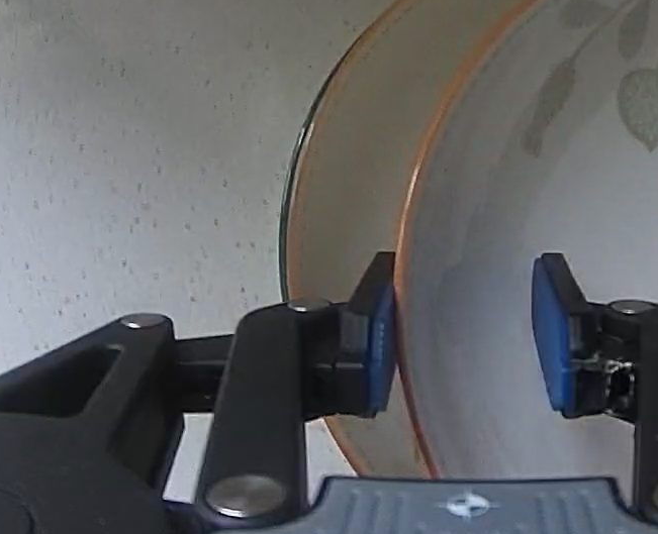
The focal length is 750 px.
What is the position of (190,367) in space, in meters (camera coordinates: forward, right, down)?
(0.103, -0.019, 0.014)

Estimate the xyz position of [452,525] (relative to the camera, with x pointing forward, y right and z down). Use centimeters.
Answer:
(6.4, 1.0, 2.3)

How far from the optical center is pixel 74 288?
0.679 ft

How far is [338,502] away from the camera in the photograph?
67 mm

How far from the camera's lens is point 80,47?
212 millimetres

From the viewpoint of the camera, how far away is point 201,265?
0.213 m

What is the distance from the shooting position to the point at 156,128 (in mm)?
214

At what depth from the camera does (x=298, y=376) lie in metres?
0.091

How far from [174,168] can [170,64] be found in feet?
0.102

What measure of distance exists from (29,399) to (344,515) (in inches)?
1.74

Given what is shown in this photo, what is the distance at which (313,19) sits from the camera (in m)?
0.225

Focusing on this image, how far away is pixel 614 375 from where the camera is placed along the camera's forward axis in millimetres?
101

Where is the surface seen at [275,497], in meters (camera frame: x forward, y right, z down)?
(0.069, -0.006, 0.022)

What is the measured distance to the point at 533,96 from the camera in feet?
0.542
